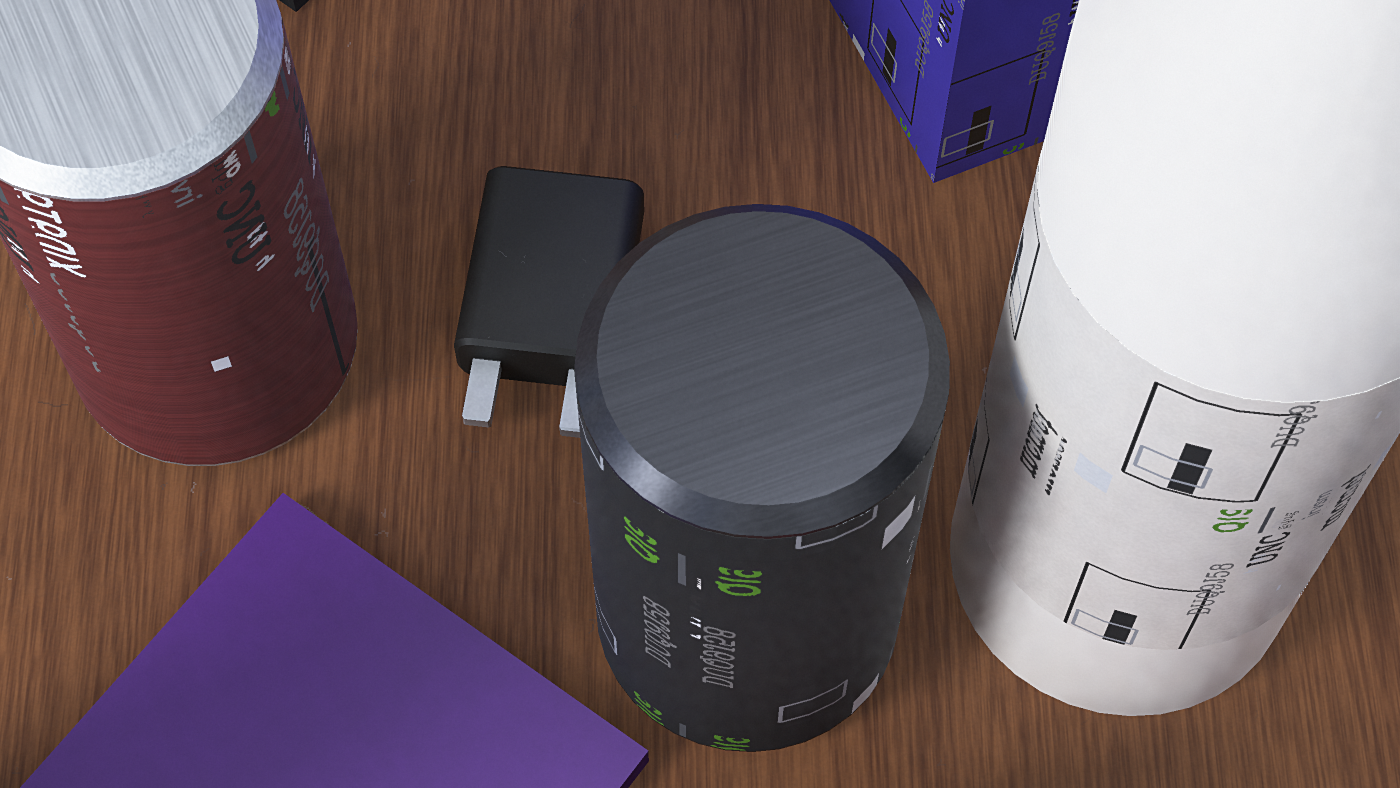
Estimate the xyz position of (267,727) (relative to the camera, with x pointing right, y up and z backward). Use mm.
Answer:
(-91, -71, -504)

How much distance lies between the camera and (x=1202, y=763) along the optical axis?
0.51 meters

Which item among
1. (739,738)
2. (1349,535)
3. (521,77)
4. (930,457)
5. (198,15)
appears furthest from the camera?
(521,77)

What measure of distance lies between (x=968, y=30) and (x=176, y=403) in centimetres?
18.9

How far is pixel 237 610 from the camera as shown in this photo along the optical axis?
1.694 ft

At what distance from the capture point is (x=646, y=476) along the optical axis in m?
0.41

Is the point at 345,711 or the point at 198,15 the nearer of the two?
the point at 198,15

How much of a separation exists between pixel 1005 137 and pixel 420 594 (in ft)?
0.58

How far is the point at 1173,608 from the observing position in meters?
0.46

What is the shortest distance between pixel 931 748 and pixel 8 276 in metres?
0.24

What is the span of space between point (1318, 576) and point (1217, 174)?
209 millimetres

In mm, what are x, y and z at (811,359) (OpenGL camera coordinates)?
(19, 6, -415)

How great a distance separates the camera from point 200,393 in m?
0.51

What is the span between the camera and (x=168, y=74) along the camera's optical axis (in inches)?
17.38

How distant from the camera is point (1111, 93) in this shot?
0.35 m

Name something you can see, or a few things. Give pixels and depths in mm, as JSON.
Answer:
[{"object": "can", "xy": [756, 468], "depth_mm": 405}]

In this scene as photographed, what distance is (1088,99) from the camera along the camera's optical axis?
0.36m

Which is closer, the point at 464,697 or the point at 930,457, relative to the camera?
the point at 930,457
